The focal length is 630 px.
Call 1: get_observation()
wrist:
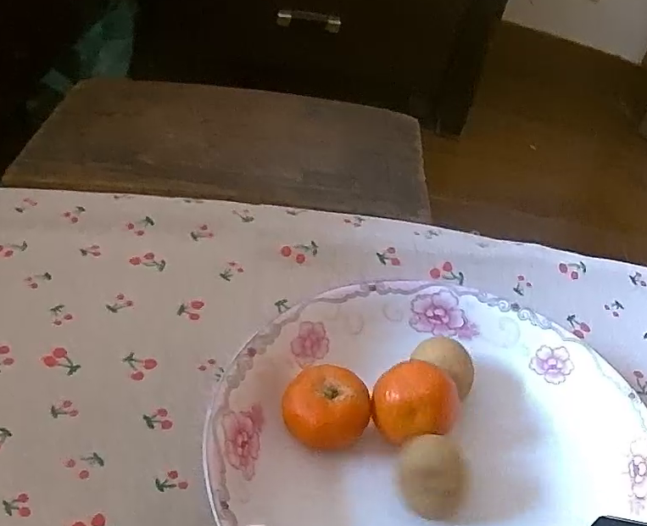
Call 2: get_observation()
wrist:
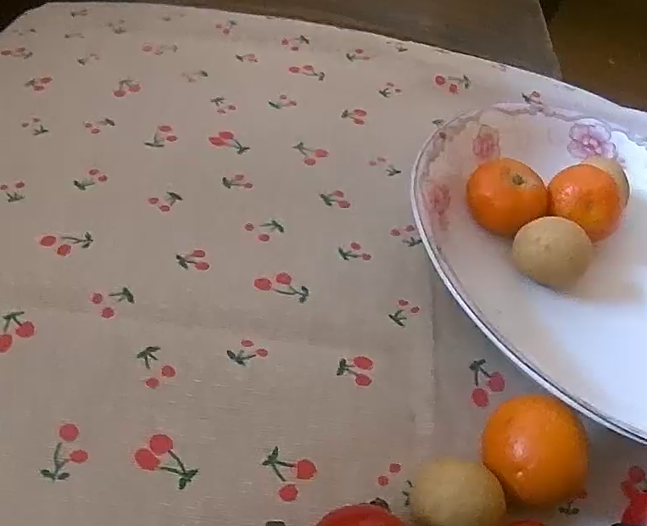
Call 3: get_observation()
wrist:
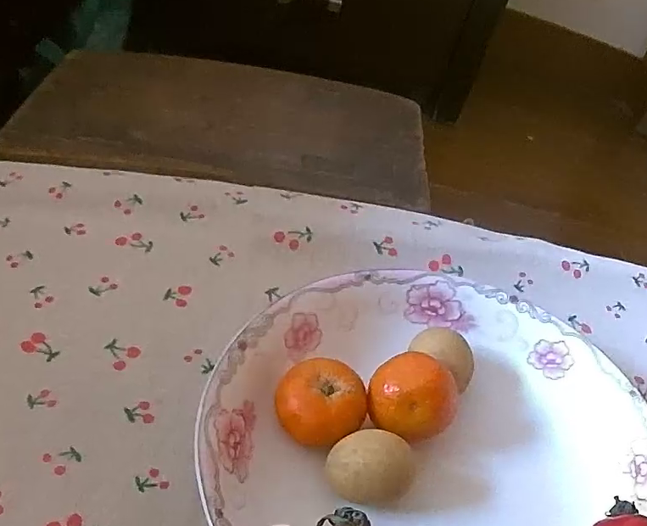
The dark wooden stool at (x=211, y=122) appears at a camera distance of 403 millimetres.
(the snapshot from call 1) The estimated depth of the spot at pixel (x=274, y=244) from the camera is 343 millimetres.
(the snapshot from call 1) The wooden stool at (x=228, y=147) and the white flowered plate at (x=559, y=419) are 274 millimetres apart.
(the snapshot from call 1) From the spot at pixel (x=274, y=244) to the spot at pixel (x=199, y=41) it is 686 millimetres.
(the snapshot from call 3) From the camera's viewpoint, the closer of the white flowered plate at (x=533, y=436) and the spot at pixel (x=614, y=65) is the white flowered plate at (x=533, y=436).
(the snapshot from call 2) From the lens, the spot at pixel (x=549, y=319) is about 230 millimetres away.
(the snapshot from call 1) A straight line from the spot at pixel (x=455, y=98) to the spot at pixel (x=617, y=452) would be 823 millimetres long.
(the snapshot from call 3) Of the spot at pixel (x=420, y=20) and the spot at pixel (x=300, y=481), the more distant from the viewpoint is the spot at pixel (x=420, y=20).
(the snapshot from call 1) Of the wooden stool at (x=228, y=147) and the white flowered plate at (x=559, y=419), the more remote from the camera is the wooden stool.
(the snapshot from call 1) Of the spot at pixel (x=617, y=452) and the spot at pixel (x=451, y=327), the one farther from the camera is the spot at pixel (x=451, y=327).
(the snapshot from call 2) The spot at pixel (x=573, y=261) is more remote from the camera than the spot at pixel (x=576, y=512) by 47 millimetres.
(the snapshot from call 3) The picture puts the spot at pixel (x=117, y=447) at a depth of 219 millimetres.
